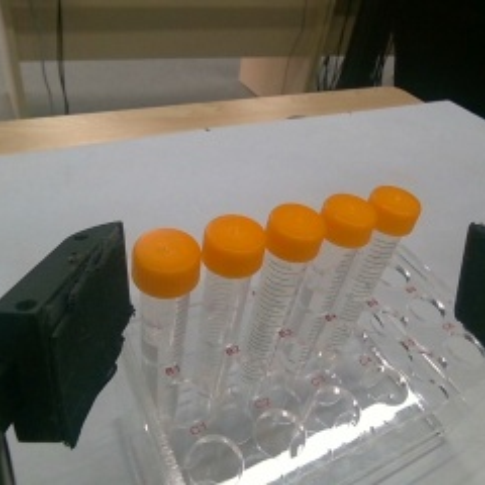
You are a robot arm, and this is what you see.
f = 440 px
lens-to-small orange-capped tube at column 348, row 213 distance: 16.5 cm
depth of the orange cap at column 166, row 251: 13.2 cm
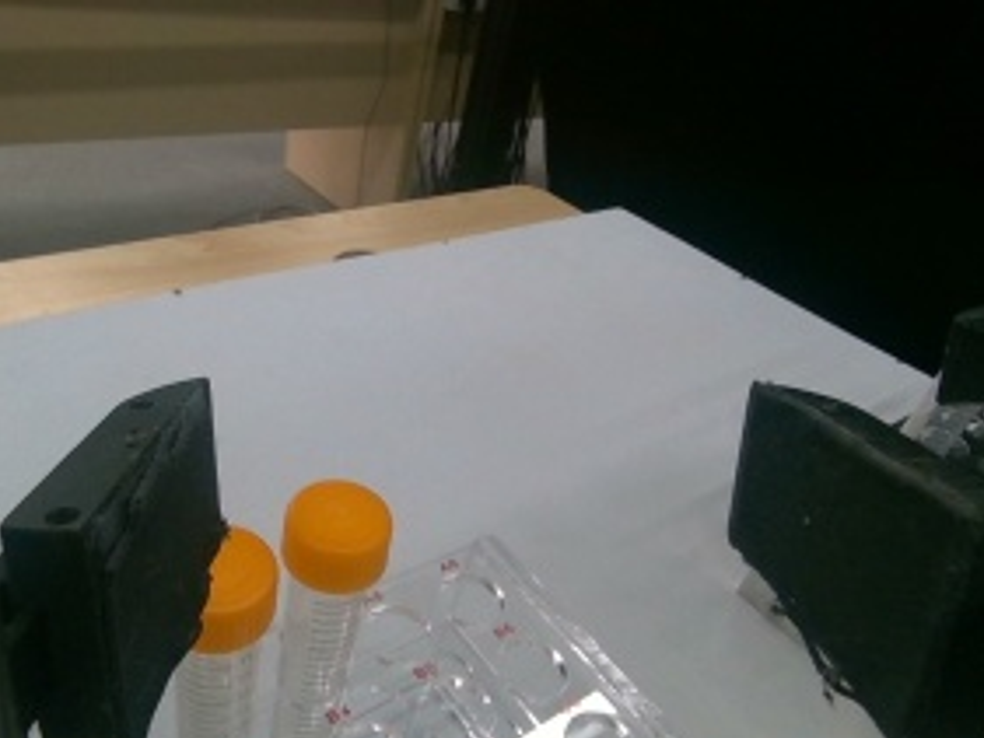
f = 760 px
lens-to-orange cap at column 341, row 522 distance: 14.5 cm
